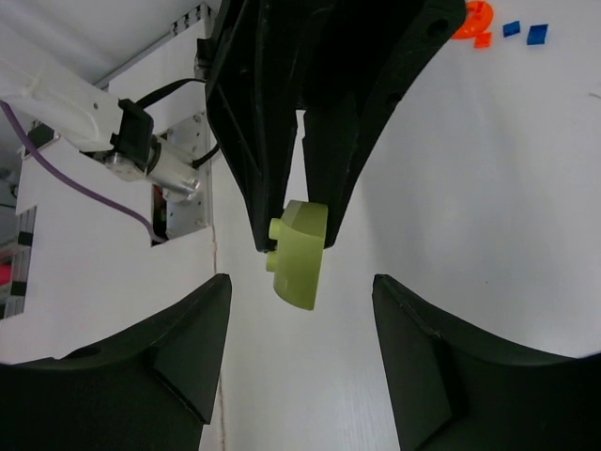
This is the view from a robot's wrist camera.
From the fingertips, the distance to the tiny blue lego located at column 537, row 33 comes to 388 millimetres.
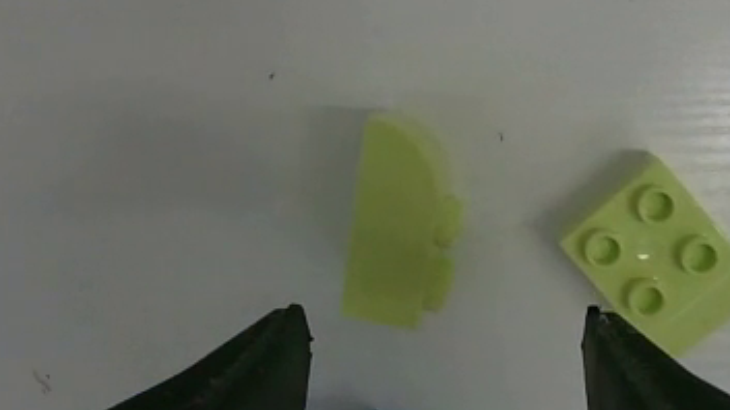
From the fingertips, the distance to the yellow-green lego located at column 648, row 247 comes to 66 millimetres.
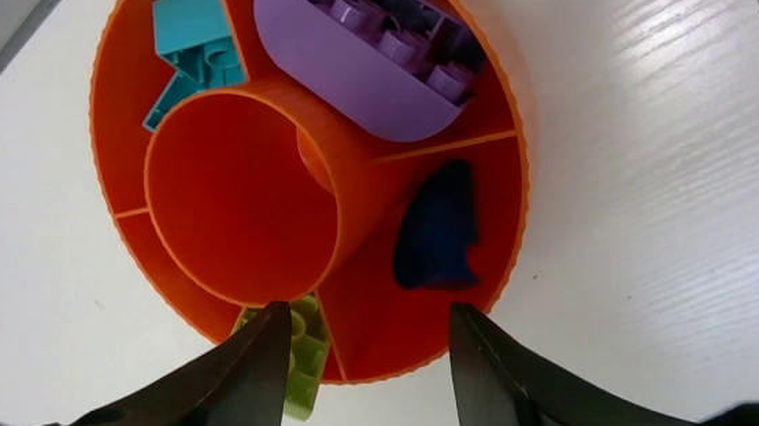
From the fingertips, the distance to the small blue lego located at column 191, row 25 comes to 104 millimetres.
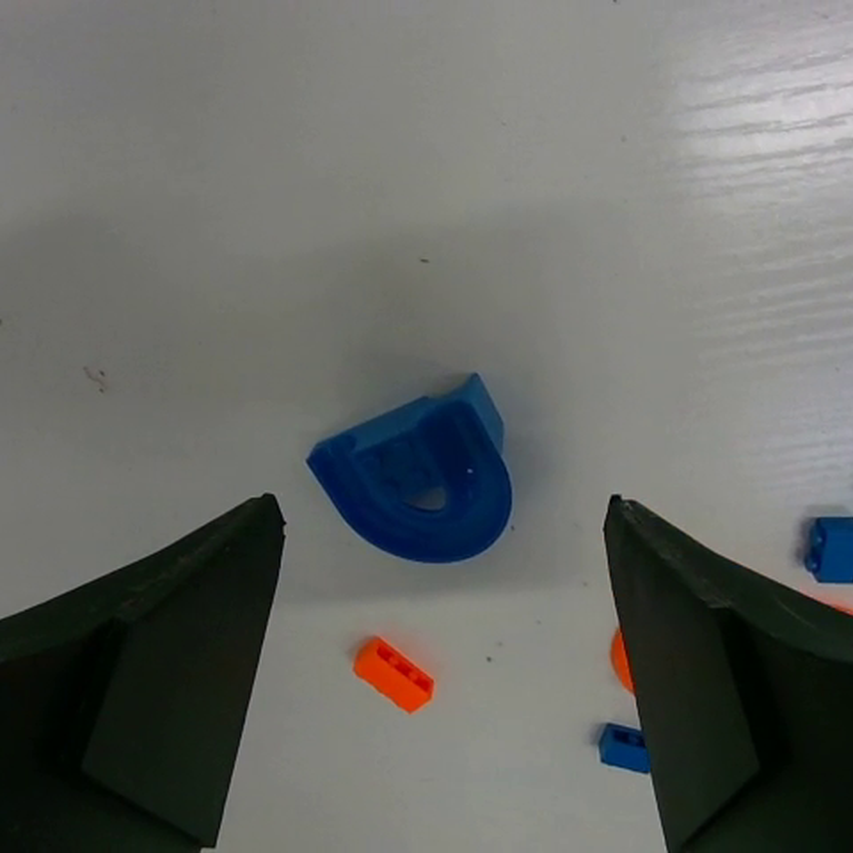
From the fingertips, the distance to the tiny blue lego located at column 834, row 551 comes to 103 millimetres.
